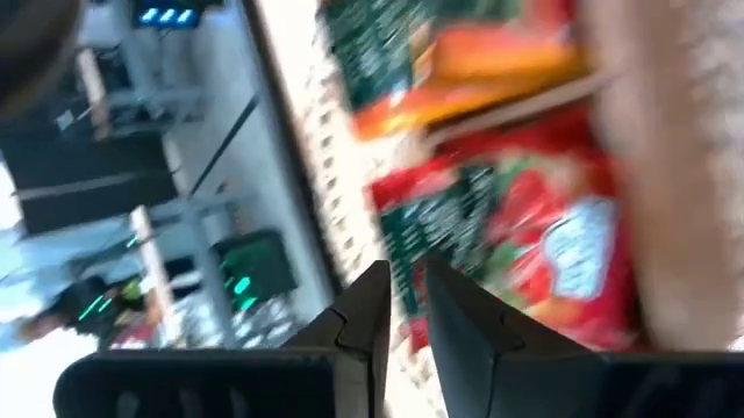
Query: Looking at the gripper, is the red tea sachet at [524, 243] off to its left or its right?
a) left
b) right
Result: b)
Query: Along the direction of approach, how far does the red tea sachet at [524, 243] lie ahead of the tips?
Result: 0.4 in
